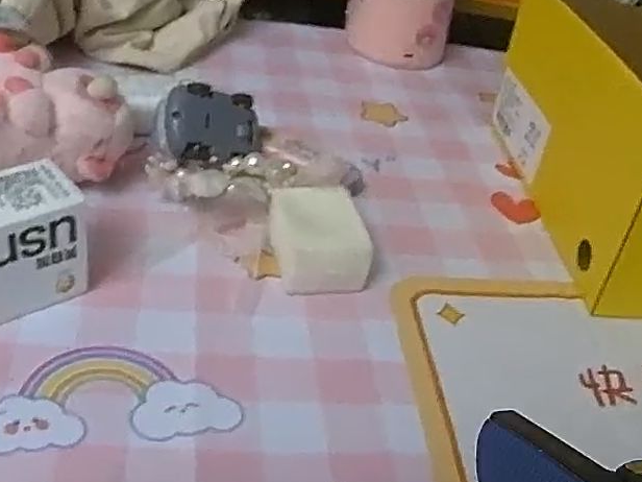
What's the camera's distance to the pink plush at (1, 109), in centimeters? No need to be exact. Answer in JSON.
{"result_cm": 37}
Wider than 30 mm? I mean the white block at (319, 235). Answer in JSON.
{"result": true}
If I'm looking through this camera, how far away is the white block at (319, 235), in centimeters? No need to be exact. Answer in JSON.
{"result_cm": 37}
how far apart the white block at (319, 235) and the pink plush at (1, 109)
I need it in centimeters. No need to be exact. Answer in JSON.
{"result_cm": 17}
